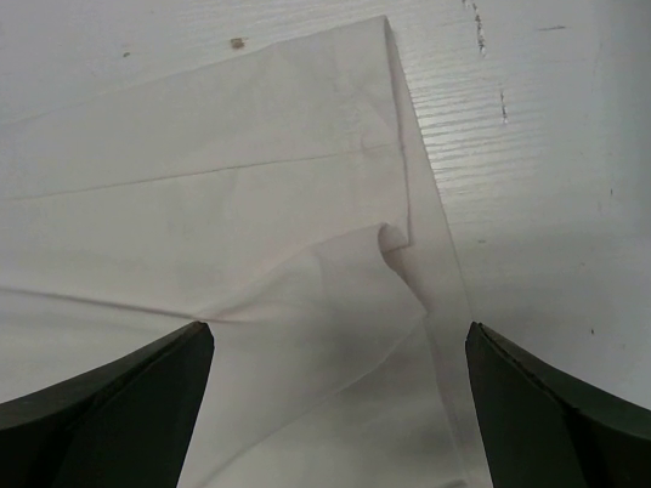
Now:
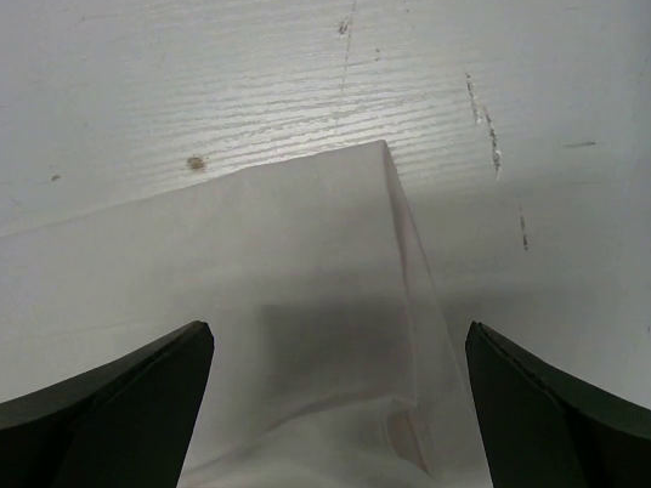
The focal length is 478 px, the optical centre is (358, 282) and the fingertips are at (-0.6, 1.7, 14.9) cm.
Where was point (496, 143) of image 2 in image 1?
[480, 27]
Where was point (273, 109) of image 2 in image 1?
out of view
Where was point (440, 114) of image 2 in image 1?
[434, 1]
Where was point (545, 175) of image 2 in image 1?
[522, 55]
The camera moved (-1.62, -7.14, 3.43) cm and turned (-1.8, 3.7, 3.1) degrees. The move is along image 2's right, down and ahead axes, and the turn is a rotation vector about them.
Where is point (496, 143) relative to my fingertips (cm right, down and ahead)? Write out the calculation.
Match in image 1: (480, 27)
Lens distortion: small
Without the rotation = (480, 27) rotated by (1.8, -3.7, -3.1) degrees = (435, 6)
Disparity in y = 6 - 143 = -137 px
Pixels from centre = 6 - 282 = -276 px
Depth = (focal length · move down - pixels from centre · move ahead) / disparity = (478 · (-7.14) - (-276) · 3.43) / (-137) = (-3412.92 - (-946.68)) / (-137) = -2466.24 / (-137) = 18.0 cm
Right of the camera = (x - centre x) · depth / focal length = (496 - 358) · 18.0 / 478 = 5.2 cm
Down from the camera = (y - centre y) · depth / focal length = (143 - 282) · 18.0 / 478 = -5.2 cm
From the fingertips = (right, down, depth) - fingertips = (5.2, -5.2, 18.0) - (-0.6, 1.7, 14.9) = (5.8, -6.9, 3.1) cm
Between the fingers? no
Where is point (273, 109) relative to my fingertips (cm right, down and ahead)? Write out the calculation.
Match in image 1: out of view, so can't triangulate
Estimated depth ≈ 17.4 cm
Right of the camera = (x - centre x) · depth / focal length = (273 - 358) · 17.4 / 478 = -3.1 cm
Down from the camera = (y - centre y) · depth / focal length = (109 - 282) · 17.4 / 478 = -6.3 cm
From the fingertips = (right, down, depth) - fingertips = (-3.1, -6.3, 17.4) - (-0.6, 1.7, 14.9) = (-2.5, -8.0, 2.5) cm
Between the fingers? no
